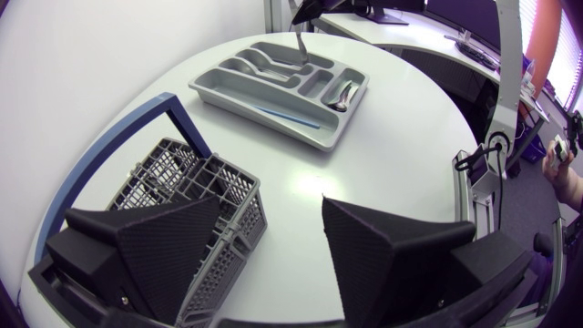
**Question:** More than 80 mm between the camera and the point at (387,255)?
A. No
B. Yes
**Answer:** A.

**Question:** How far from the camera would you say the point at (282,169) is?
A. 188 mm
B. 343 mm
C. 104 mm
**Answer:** B.

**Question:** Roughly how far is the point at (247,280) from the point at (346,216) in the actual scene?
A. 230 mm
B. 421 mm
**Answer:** A.

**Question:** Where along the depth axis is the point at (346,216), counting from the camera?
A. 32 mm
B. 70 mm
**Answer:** B.

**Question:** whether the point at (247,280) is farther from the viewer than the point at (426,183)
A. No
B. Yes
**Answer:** A.

